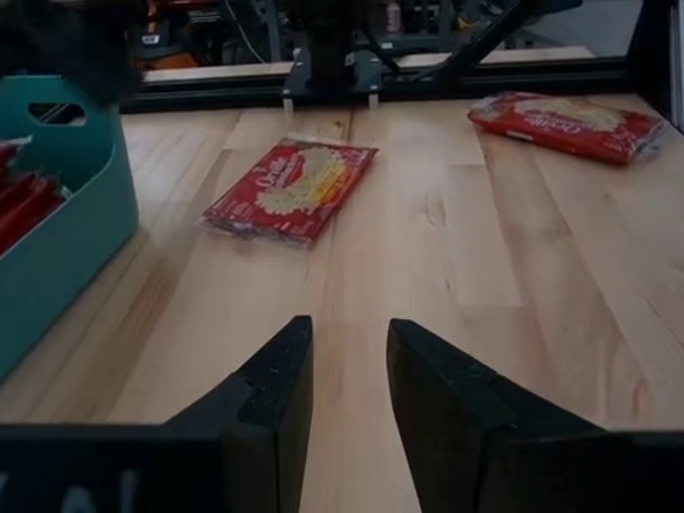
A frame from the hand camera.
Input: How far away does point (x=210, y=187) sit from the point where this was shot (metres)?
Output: 0.441 m
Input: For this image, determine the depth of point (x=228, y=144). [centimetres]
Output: 51.2 cm
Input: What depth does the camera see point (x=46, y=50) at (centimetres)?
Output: 22.2 cm
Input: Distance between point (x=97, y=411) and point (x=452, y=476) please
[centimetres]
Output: 24.6 cm
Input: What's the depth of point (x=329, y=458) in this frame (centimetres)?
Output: 22.9 cm
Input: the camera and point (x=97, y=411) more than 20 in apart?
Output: No
